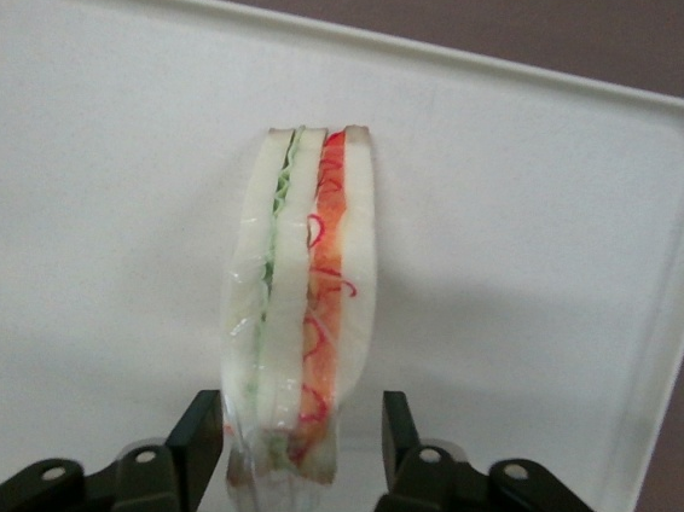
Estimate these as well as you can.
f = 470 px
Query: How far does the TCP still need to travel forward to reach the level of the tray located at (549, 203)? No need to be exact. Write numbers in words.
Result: Seven centimetres.
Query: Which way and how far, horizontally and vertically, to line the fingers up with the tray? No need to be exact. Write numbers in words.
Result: Eleven centimetres right, seven centimetres up.
